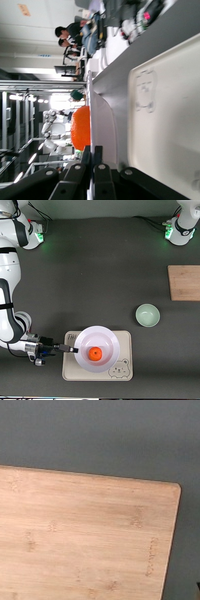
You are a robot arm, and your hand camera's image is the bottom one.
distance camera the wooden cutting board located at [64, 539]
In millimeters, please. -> The wooden cutting board located at [64, 539] sits 604 mm from the camera.
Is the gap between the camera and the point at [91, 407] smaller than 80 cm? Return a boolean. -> True
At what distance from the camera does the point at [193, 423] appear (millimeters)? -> The depth of the point at [193, 423] is 549 mm.
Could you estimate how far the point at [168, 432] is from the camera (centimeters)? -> The z-distance from the camera to the point at [168, 432] is 55.5 cm.
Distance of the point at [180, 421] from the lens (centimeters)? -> The z-distance from the camera to the point at [180, 421] is 54.8 cm.
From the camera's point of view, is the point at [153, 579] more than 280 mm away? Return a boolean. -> True
